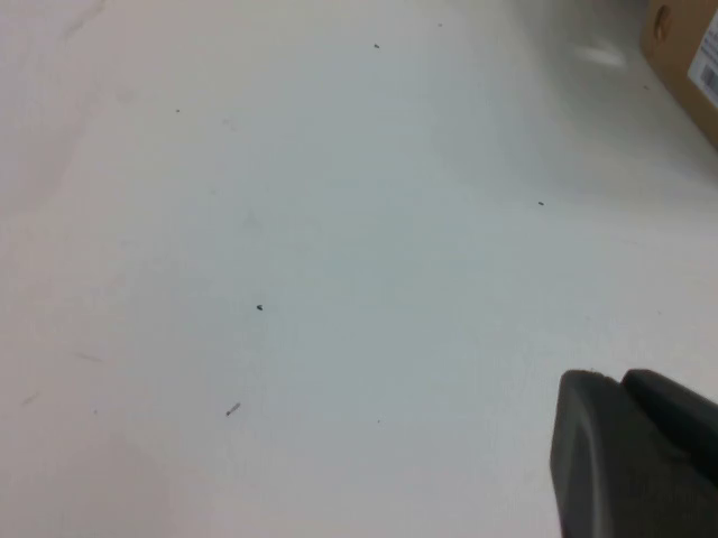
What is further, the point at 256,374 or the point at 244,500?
the point at 256,374

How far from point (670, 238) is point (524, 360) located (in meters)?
0.132

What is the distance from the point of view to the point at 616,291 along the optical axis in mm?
324

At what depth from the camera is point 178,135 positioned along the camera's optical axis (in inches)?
14.61

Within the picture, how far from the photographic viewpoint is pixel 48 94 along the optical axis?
0.382m

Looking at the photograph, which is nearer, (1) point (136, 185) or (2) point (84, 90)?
(1) point (136, 185)

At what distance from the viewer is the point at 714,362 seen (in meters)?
0.299

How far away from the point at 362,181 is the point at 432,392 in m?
0.138

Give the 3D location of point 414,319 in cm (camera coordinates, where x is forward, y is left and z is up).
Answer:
(29.6, -2.6, -1.6)

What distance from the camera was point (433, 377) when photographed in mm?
274

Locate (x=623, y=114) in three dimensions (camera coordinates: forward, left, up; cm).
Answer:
(45.0, -17.6, 11.1)

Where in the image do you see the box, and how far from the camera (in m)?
[680, 56], 0.473 m

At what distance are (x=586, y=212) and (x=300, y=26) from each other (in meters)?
0.245

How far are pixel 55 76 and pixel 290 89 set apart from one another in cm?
13.5

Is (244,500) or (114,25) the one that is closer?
(244,500)

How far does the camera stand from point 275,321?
286mm

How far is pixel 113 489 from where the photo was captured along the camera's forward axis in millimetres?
225

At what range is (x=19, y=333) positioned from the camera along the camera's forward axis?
266 mm
